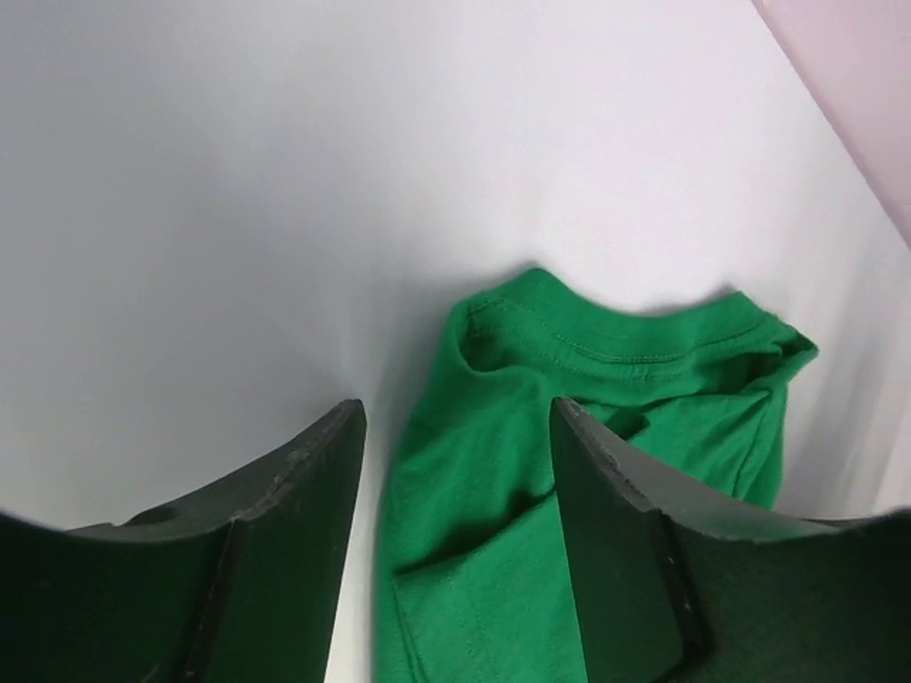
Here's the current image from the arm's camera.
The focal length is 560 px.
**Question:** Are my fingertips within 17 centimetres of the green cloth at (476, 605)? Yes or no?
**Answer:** Yes

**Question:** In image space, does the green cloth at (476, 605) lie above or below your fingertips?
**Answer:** Below

